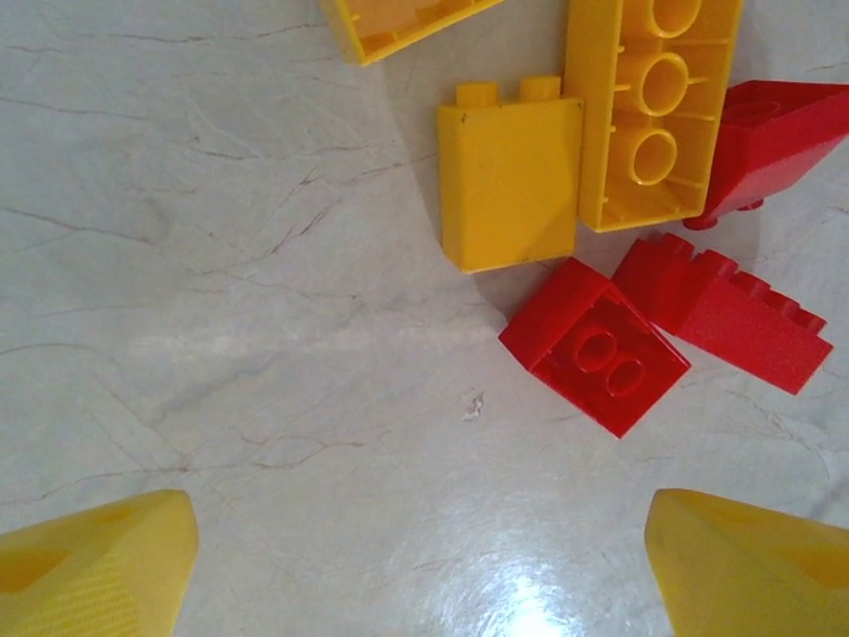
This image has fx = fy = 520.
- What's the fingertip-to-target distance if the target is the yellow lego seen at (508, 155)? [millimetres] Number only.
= 80
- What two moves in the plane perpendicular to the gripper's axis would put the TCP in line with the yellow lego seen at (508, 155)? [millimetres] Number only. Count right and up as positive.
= 20, 54
